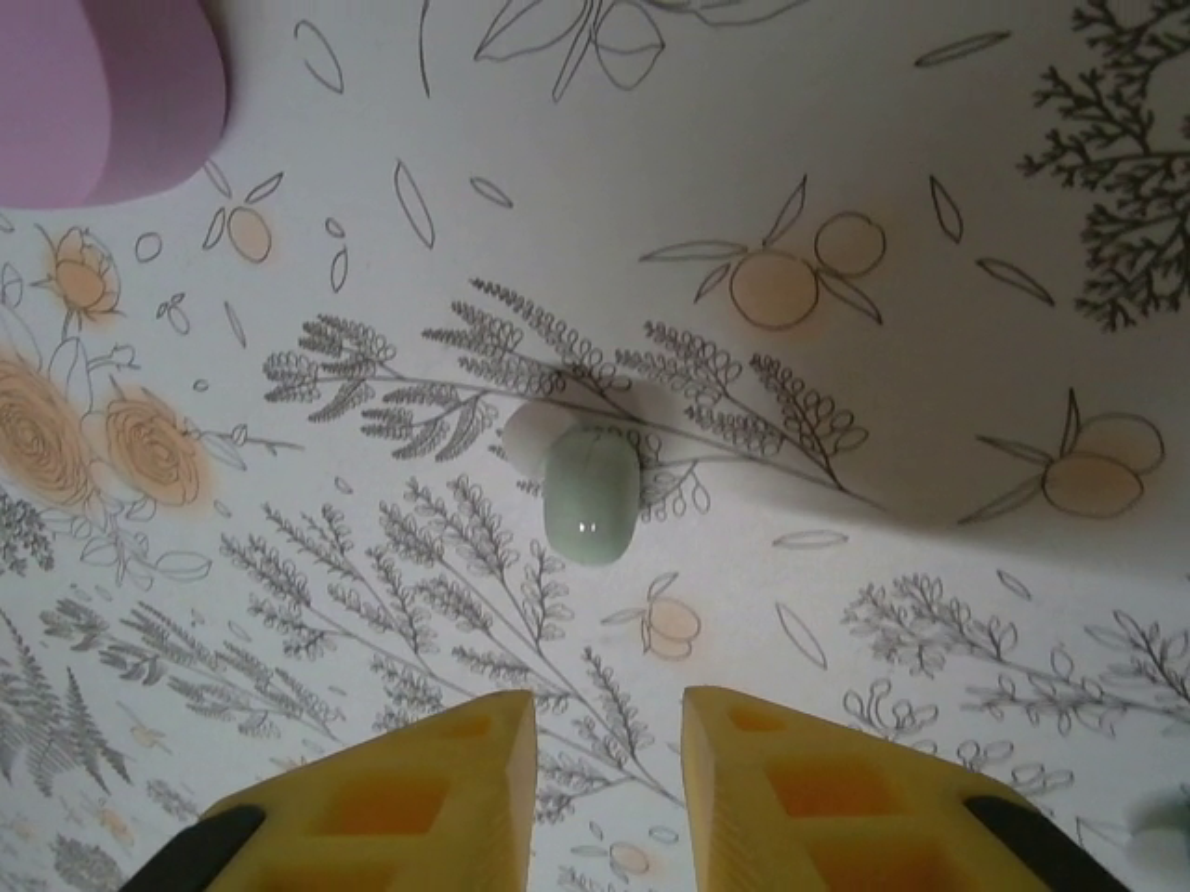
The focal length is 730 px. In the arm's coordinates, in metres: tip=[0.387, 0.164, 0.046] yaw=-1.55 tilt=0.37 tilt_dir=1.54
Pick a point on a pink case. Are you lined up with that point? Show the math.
Pink case: pixel (114, 88)
Going straight down, the gripper lands at: (680, 579)
Gap right in the image ≈ -0.071 m
Gap up in the image ≈ 0.077 m
Image right, in the arm's axes = (cos(yaw), sin(yaw)) = (cos(-1.55), sin(-1.55)) = (0.021, -1.000)
Image up, in the arm's axes = (-sin(yaw), cos(yaw)) = (1.000, 0.021)
Move = gap right × image right + gap up × image up = -0.071 × (0.021, -1.000) + 0.077 × (1.000, 0.021) = (0.076, 0.073) m
Goal = tip + move = (0.387, 0.164) + (0.076, 0.073) = (0.463, 0.237) m
Length of the move = √(0.076² + 0.073²) = 0.105 m
Lined up (within 0.02 m)? 0.105 ≥ 0.02, so no
